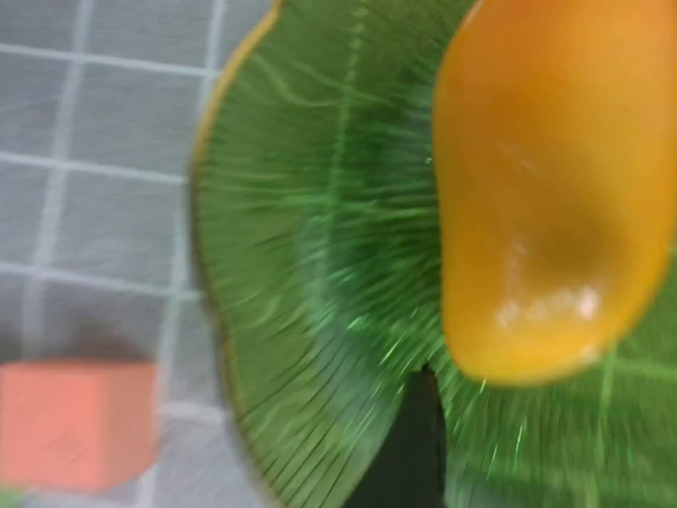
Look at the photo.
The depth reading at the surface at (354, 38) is 22 centimeters.
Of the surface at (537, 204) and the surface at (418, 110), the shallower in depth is the surface at (537, 204).
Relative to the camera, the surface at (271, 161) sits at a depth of 21 centimeters.
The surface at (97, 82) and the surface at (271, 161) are 9 centimeters apart.
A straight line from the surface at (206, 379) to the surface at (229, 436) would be 2 centimeters long.
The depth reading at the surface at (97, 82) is 25 centimeters.
